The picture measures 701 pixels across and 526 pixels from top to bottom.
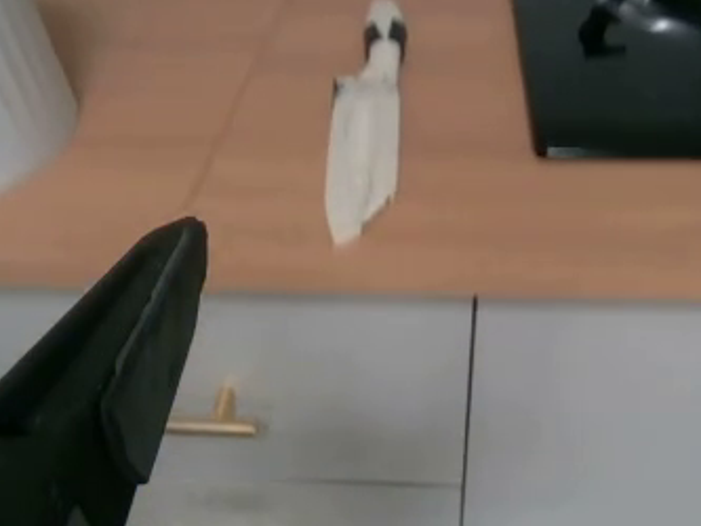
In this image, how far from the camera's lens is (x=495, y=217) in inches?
13.86

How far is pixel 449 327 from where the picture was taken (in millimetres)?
385

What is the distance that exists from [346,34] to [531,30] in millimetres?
136

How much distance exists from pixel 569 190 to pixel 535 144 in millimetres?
42

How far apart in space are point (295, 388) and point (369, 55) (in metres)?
0.224

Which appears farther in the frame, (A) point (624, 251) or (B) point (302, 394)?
(B) point (302, 394)

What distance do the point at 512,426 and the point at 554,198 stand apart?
178 millimetres

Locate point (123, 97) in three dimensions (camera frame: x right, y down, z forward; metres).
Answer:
(-0.146, -0.108, 0.460)

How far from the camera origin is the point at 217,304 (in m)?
0.389

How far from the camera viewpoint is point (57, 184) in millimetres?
397

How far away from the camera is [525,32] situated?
48.2 cm

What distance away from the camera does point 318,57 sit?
485 mm

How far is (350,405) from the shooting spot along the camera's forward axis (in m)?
0.458

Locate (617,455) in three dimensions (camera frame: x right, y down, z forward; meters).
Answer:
(0.194, 0.140, 0.484)

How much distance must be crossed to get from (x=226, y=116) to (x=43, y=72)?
103 millimetres

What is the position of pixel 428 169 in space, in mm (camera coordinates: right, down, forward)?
(44, -53, 382)

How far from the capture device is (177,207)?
1.226ft

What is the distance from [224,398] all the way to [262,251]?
0.474 feet

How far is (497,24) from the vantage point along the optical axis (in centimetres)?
50.5
